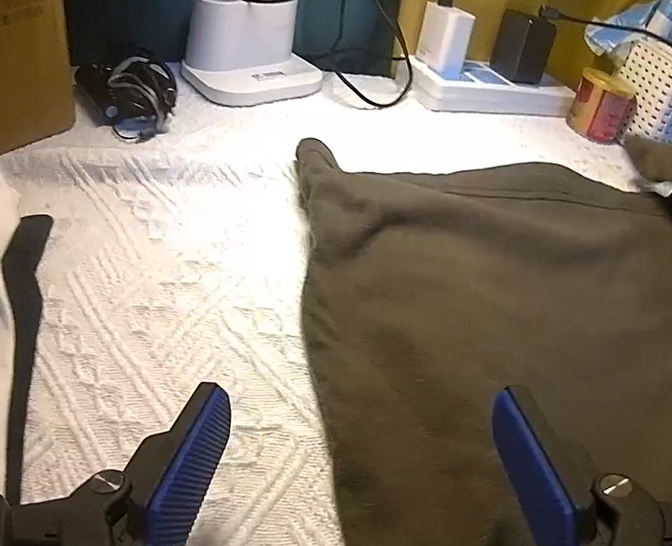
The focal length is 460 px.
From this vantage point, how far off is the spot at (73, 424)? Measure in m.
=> Approximately 0.137 meters.
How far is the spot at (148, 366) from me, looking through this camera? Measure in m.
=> Approximately 0.160 meters.
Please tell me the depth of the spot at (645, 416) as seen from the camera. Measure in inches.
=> Approximately 6.5 inches.
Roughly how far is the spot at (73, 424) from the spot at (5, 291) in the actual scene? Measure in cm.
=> Approximately 6.7 centimeters.
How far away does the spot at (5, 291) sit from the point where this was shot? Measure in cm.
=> Approximately 15.6 centimeters.
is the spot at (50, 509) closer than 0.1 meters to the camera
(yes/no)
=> Yes.
